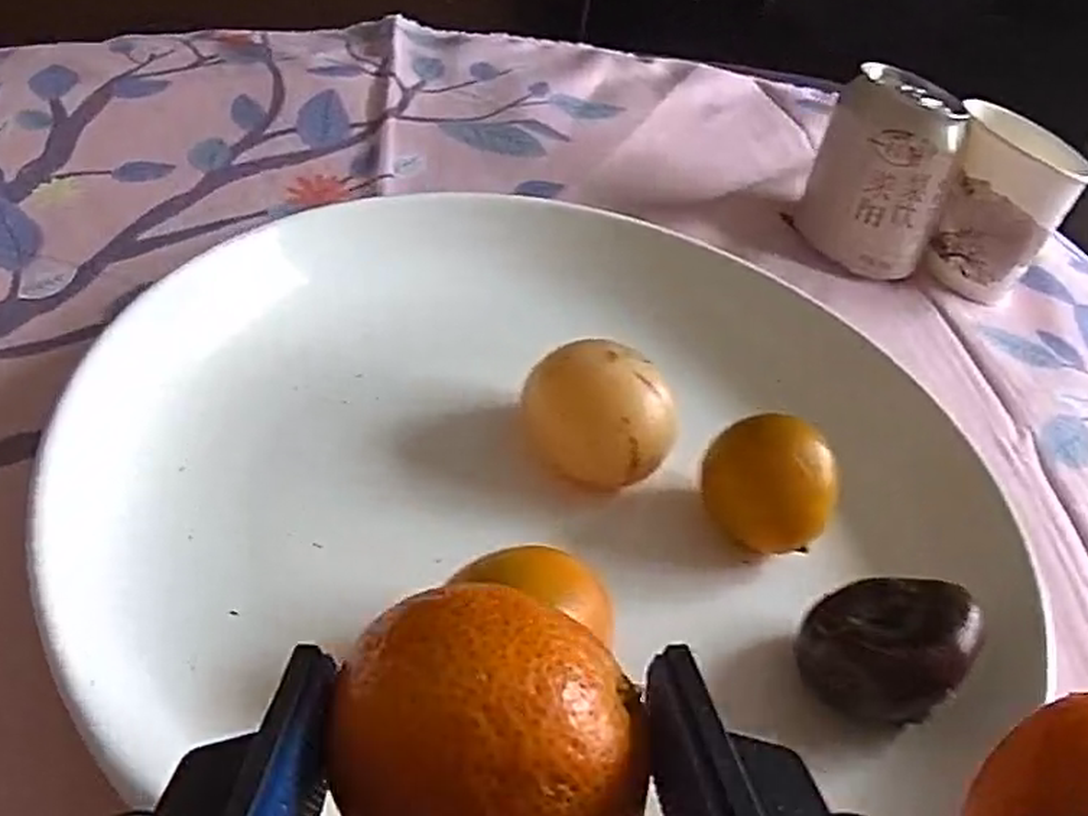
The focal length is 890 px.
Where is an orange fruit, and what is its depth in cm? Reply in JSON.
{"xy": [487, 737], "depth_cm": 9.6}
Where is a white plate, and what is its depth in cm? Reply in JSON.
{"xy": [286, 444], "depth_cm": 23.2}
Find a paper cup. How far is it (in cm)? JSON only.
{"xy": [1017, 182], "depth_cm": 33.8}
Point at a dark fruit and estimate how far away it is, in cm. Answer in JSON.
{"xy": [889, 652], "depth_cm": 17.9}
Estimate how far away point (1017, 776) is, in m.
0.10
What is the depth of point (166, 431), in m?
0.22
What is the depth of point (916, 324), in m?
0.36
